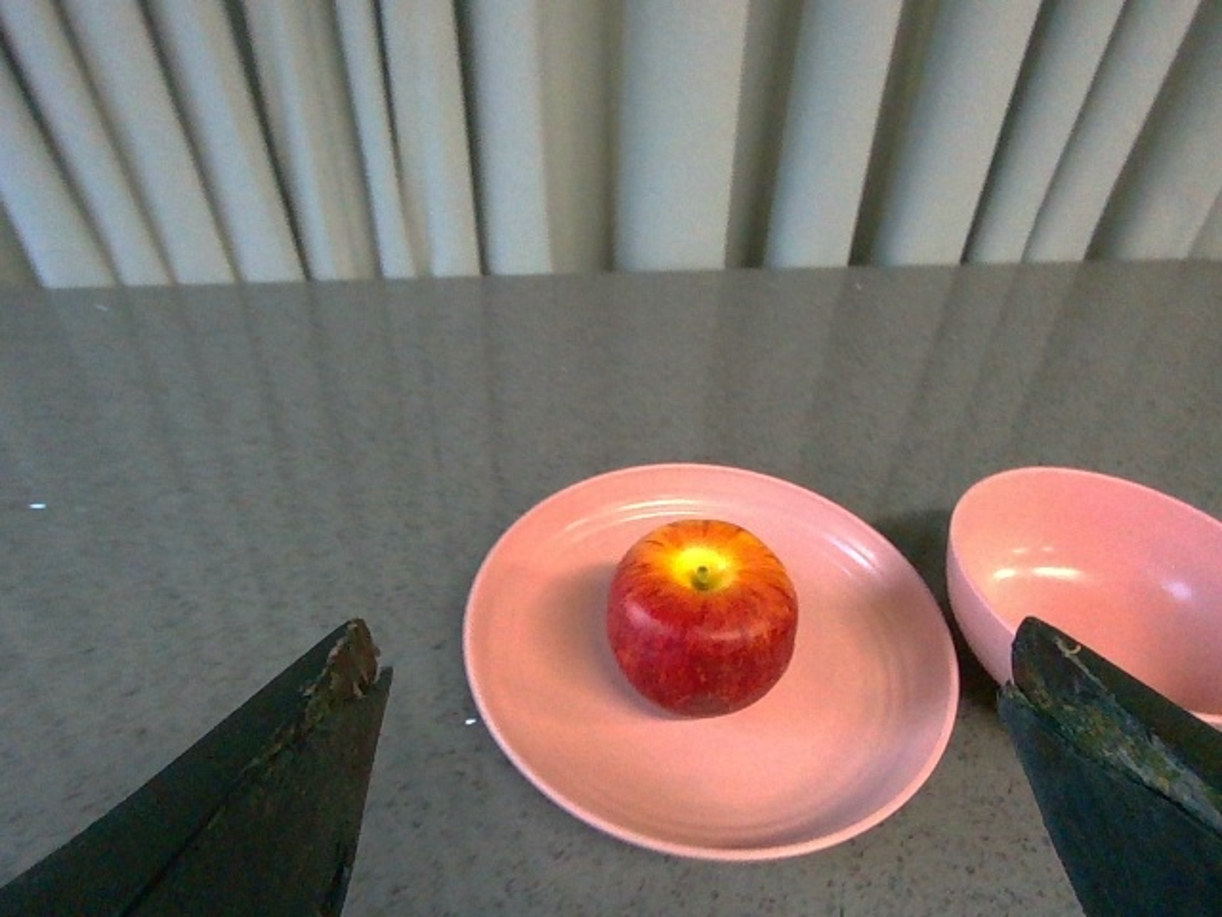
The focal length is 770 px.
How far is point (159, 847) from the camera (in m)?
0.062
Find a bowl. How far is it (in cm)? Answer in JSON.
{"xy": [1091, 574], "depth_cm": 35.6}
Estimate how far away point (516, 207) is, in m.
0.593
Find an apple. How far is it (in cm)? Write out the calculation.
Position in the image: (703, 618)
Edges: (702, 520), (702, 717)
Apparent span = 717 - 520 = 197 px
True span ≈ 7.1 cm
Depth = focal length * true span / apparent span = 770 * 7.1 / 197 = 27.8 cm
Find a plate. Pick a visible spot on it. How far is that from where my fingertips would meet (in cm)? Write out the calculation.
Where the fingertips would meet: at (676, 630), depth ≈ 10.2 cm
Plate: at (554, 707), depth ≈ 29.7 cm
Forward = object depth - fingertip depth = 29.7 - 10.2 = 19.5 cm
Right of the fingertips ≈ -3.0 cm
Down from the fingertips ≈ 7.1 cm
Total distance = sqrt(forward^2 + right^2 + down^2) = sqrt(19.5^2 + (-3.0)^2 + 7.1^2) = 21.0 cm
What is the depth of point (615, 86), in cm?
56.5
